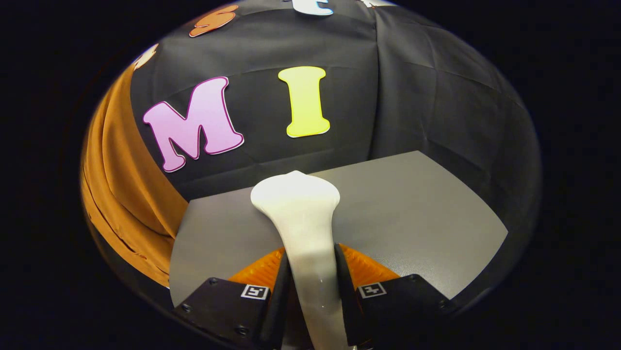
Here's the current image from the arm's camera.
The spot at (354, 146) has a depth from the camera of 807 millimeters.
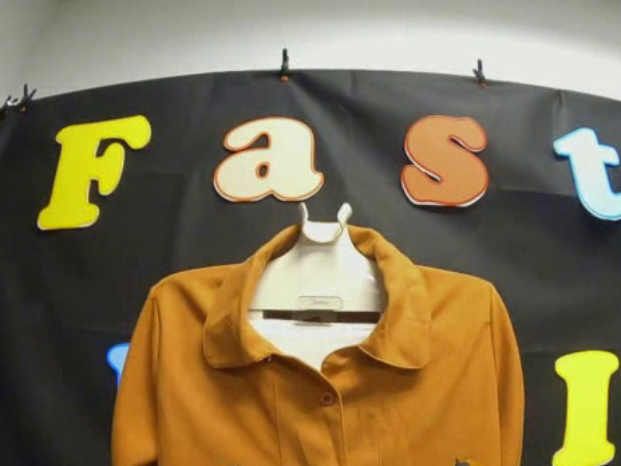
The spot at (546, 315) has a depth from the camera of 886 millimeters.
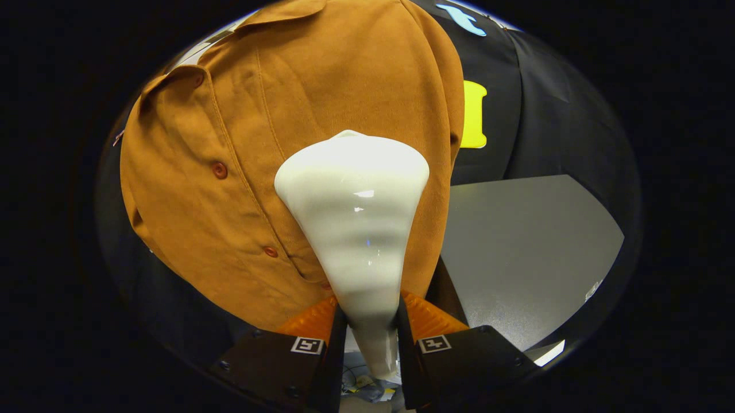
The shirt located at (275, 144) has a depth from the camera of 110 millimeters.
